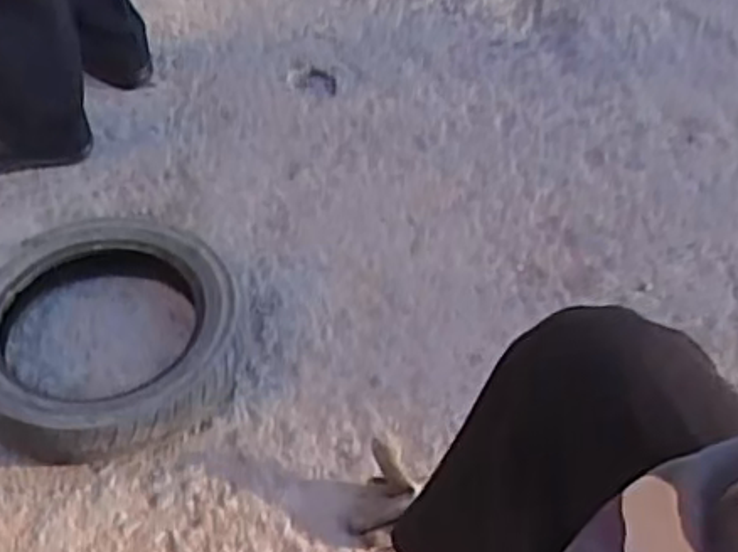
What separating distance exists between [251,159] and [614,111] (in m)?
0.612

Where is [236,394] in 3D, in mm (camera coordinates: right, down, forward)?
(-163, 147, 1172)

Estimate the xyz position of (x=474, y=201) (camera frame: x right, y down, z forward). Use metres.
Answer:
(0.154, -0.110, 1.469)

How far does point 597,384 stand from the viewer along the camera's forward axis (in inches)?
25.46

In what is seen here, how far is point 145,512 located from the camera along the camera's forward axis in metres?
1.041

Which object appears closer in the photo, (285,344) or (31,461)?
(31,461)

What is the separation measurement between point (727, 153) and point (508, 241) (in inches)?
17.40

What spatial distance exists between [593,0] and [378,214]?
2.776 ft

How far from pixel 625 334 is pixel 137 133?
3.641 ft

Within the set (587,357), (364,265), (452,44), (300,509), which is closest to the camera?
(587,357)

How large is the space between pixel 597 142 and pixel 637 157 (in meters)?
0.072

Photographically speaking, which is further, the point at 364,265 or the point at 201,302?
the point at 364,265

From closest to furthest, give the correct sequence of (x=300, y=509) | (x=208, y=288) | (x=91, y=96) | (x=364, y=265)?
(x=300, y=509)
(x=208, y=288)
(x=364, y=265)
(x=91, y=96)

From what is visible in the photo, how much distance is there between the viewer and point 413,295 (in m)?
1.318

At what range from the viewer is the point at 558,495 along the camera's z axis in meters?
0.663

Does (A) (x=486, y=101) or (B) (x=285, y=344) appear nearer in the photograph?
(B) (x=285, y=344)

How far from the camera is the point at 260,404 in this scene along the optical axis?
1154 mm

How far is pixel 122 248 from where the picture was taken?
1.256 metres

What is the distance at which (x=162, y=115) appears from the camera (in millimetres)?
1600

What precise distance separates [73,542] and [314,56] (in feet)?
3.511

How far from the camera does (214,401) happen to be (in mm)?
1106

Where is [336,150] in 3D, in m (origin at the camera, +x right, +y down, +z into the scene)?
(-0.054, -0.201, 1.562)

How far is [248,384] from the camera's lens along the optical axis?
1.191m
